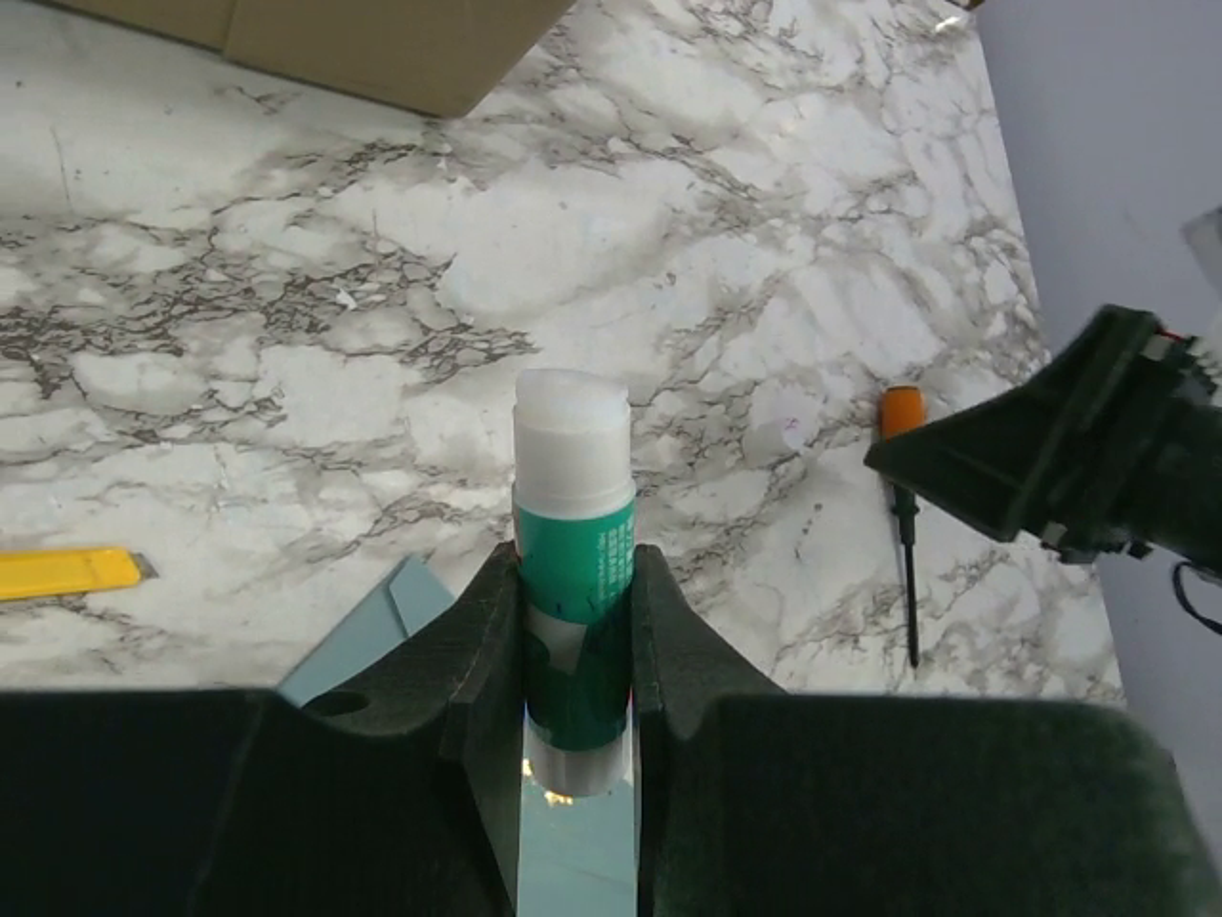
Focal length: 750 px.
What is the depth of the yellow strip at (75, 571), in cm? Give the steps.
Physical span ~ 1.5 cm
Endpoints: (75, 549), (77, 595)
Apparent span = sqrt((77 - 75)**2 + (595 - 549)**2) = 46 px
Depth = focal length * physical span / apparent span = 750 * 1.5 / 46 = 24.5 cm
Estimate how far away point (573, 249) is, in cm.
38.7
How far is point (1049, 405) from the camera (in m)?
0.299
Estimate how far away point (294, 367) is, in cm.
29.6
